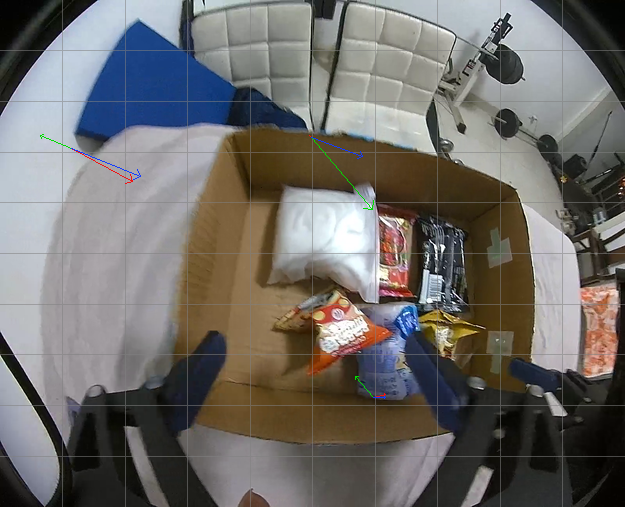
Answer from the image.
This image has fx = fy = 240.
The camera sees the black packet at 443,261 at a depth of 26.1 centimetres.
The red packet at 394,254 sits 25.8 centimetres from the camera.
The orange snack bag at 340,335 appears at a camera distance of 20.2 centimetres.
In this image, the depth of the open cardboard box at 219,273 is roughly 22.3 centimetres.
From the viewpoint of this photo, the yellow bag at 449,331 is 21.4 centimetres away.
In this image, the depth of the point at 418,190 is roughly 25.5 centimetres.
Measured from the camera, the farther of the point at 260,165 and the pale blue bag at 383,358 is the point at 260,165.
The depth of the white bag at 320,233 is 21.7 centimetres.
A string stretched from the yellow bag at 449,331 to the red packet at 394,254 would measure 10.7 centimetres.
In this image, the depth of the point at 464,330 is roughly 20.6 centimetres.
